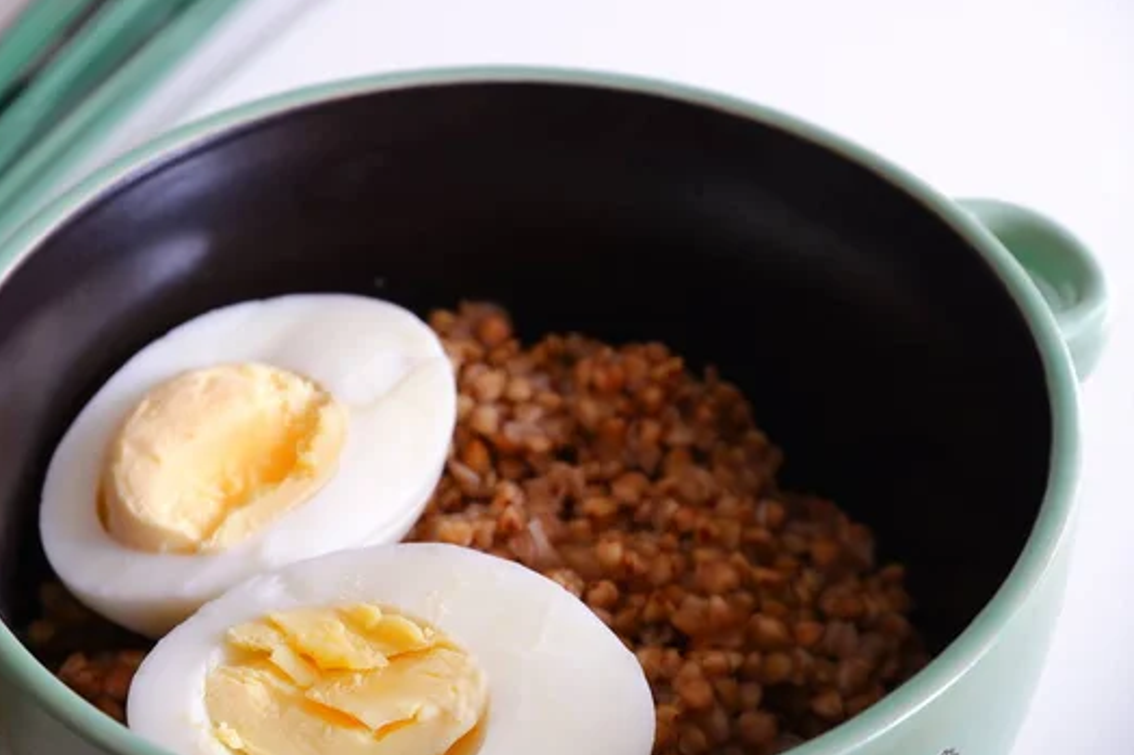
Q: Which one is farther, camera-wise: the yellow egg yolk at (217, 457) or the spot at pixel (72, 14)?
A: spot at pixel (72, 14)
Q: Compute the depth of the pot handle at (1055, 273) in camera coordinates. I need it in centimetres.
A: 29.1
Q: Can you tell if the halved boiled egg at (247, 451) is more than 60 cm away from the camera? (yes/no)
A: no
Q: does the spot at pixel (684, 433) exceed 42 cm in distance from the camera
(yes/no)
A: no
